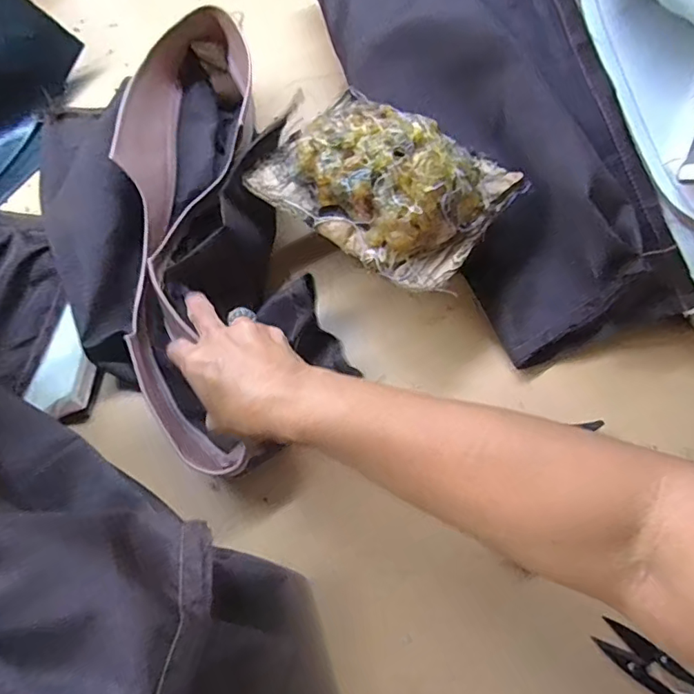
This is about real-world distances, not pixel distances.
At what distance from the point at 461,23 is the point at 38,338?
0.393 metres

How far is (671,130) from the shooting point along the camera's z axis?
35.5 centimetres

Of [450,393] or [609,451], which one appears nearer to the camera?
[609,451]

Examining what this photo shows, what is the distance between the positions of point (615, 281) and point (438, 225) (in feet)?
0.414

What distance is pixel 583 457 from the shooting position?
0.791 ft

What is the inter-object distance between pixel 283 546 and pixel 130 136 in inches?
12.73

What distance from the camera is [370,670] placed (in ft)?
1.079

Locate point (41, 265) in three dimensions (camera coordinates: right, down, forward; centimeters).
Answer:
(-24.6, -6.6, 42.2)

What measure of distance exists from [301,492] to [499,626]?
0.512 feet

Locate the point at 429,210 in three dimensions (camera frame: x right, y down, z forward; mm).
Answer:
(52, -87, 334)

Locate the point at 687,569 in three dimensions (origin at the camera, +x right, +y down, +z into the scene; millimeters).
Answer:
(133, 87, 205)

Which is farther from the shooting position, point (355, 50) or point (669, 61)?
point (355, 50)

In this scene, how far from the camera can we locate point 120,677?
192mm

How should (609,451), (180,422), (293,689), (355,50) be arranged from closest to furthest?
(609,451), (293,689), (180,422), (355,50)

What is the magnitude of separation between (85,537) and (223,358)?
12.7 cm

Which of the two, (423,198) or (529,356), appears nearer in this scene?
(423,198)

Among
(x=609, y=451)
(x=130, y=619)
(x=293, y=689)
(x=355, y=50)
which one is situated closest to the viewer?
(x=130, y=619)

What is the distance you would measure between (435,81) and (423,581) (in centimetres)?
36.5

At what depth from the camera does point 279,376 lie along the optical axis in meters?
0.305

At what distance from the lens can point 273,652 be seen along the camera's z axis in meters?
0.330

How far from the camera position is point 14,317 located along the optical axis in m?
0.409

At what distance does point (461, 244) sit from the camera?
1.171 ft

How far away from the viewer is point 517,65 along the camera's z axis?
0.360m
